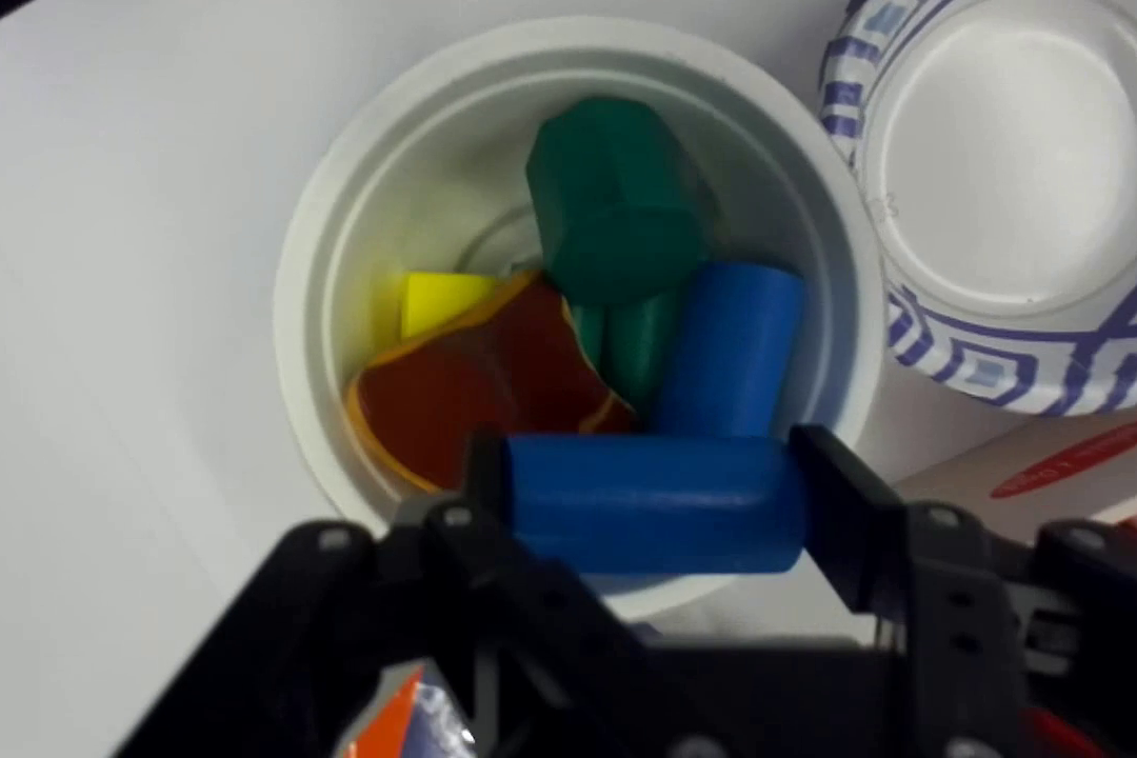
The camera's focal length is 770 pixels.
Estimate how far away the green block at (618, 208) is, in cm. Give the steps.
True size ~ 5.5 cm
Opposite edges: (585, 100), (645, 298)
Apparent size = sqrt((645 - 585)**2 + (298 - 100)**2) = 207 px
Distance = focal length * true size / apparent size = 770 * 5.5 / 207 = 20.5 cm
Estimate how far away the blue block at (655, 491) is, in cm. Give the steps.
True size ~ 2.8 cm
Opposite edges: (654, 574), (656, 437)
Apparent size = sqrt((656 - 654)**2 + (574 - 437)**2) = 137 px
Distance = focal length * true size / apparent size = 770 * 2.8 / 137 = 15.7 cm
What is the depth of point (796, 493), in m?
0.153
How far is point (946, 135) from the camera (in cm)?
24.5
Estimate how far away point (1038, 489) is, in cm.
23.7
